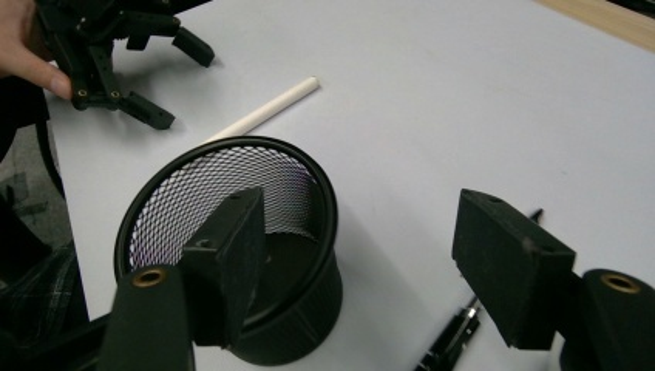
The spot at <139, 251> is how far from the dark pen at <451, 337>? 6.4 inches.
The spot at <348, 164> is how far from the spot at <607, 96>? 9.1 inches.
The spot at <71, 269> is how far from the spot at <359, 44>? 14.1 inches.
